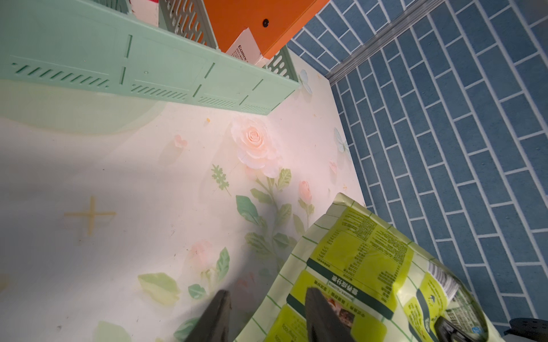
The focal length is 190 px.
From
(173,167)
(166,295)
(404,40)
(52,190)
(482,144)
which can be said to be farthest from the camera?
(404,40)

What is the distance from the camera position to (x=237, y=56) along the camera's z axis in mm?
262

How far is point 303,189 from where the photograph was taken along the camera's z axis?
0.402m

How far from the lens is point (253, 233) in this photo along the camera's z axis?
11.24 inches

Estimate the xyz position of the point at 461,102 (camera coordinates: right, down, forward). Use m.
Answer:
(0.503, -0.197, 0.497)

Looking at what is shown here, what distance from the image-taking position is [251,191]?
0.999 ft

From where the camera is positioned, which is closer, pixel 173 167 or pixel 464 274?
pixel 173 167

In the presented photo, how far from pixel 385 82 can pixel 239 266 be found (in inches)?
27.10

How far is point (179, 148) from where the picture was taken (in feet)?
0.801

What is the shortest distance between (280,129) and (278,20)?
7.78 inches

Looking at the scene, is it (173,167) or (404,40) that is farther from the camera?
(404,40)

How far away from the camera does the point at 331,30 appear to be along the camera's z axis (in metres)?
0.566

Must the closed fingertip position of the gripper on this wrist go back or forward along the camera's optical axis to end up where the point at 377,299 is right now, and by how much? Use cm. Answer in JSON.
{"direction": "forward", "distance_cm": 6.8}

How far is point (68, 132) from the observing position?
0.176 meters

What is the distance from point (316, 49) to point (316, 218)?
525mm

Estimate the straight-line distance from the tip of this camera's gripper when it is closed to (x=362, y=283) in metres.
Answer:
0.118

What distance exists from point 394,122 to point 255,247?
592 millimetres

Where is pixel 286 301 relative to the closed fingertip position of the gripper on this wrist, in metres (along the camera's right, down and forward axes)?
(0.017, 0.054, 0.085)

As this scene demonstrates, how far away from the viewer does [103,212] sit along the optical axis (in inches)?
7.00

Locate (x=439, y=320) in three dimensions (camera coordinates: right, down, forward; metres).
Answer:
(0.172, 0.128, 0.190)

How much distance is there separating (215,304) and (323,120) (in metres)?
0.576

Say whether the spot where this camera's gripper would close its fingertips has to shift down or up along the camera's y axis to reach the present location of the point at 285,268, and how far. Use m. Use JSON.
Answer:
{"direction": "down", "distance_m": 0.033}

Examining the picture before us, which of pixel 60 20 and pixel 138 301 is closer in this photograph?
pixel 60 20

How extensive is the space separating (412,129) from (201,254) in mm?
658

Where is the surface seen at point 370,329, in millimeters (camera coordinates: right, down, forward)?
(83, 110, 154)

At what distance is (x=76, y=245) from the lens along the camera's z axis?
16.0 cm

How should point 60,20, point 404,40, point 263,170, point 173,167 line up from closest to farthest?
1. point 60,20
2. point 173,167
3. point 263,170
4. point 404,40
